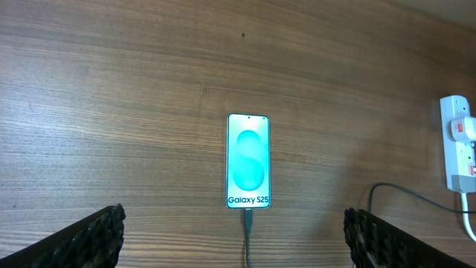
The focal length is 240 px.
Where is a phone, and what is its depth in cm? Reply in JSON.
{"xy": [248, 155], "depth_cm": 38.0}
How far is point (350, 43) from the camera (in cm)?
49.1
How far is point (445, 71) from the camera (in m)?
0.563
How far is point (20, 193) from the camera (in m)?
0.291
